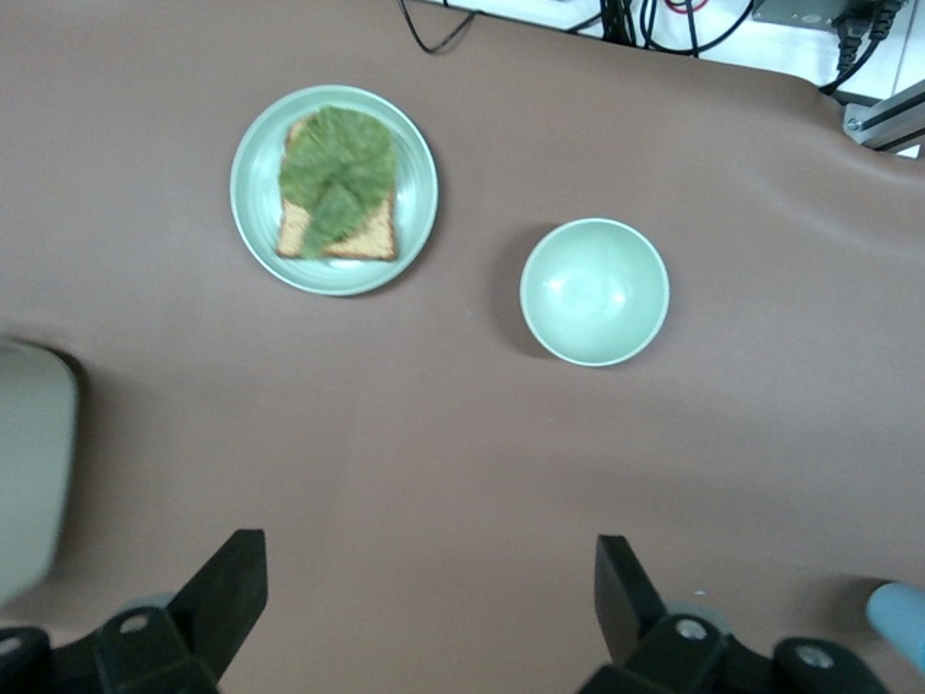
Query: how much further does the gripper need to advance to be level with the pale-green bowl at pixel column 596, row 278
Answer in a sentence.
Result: Depth-wise, along the approach, the pale-green bowl at pixel column 596, row 278 lies in front of the fingers by 0.399 metres.
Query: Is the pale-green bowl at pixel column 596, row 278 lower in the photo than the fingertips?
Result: No.
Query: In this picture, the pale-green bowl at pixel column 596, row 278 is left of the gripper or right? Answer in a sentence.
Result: From the hand's current position, the pale-green bowl at pixel column 596, row 278 is to the right.
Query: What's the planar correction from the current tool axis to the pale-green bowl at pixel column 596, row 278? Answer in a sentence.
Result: Aligning the claw with the pale-green bowl at pixel column 596, row 278 in the gripper's own frame takes 0.137 metres right and 0.102 metres up.
